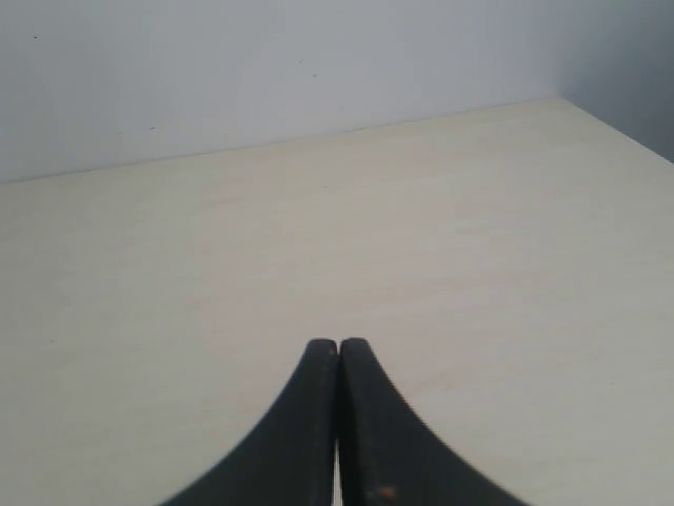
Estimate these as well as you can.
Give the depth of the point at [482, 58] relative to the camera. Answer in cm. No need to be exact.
65 cm
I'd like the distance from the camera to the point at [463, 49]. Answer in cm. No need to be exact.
63 cm
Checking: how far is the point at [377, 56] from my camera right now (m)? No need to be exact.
0.62 m
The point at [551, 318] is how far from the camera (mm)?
371 mm
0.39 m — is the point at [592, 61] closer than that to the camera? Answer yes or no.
no
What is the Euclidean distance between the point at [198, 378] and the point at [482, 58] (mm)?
510 mm
